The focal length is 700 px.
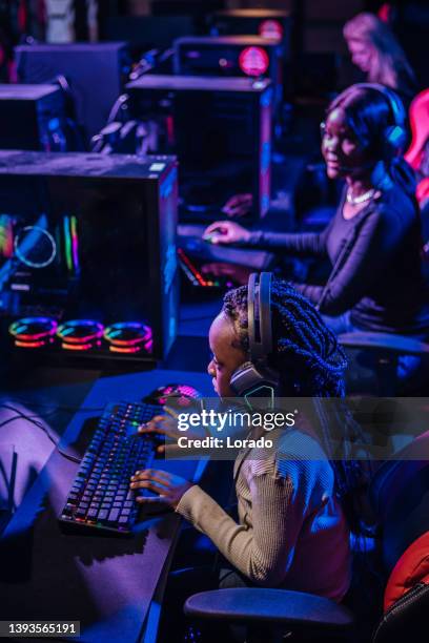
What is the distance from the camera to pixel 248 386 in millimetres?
1130

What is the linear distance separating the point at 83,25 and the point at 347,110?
5.09m

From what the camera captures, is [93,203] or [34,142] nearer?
[93,203]

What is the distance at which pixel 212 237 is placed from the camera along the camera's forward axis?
213 cm

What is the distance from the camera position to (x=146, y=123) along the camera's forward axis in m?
2.36

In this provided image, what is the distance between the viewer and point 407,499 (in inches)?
48.1

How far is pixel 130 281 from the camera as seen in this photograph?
1.65 m

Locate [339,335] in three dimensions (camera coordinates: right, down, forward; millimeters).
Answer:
(327, 37, 1844)

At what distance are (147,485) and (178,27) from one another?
3.30 metres

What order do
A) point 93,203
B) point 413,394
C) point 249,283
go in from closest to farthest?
point 249,283
point 93,203
point 413,394

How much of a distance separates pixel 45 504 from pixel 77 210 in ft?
2.25

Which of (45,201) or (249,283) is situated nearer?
(249,283)

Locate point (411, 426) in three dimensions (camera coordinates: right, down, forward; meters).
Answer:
(0.51, 0.27, 1.80)

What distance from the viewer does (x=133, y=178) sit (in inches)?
60.0

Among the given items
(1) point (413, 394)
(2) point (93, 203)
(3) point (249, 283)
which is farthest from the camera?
(1) point (413, 394)

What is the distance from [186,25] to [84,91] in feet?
4.88

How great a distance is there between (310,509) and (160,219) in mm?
745

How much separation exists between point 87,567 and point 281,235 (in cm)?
134

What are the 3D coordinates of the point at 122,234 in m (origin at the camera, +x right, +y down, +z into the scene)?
(-0.21, -0.20, 1.61)

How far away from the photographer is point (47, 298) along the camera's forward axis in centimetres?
171

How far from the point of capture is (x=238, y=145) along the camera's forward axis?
2.38 meters

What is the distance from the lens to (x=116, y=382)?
64.0 inches

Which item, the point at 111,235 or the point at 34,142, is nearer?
the point at 111,235
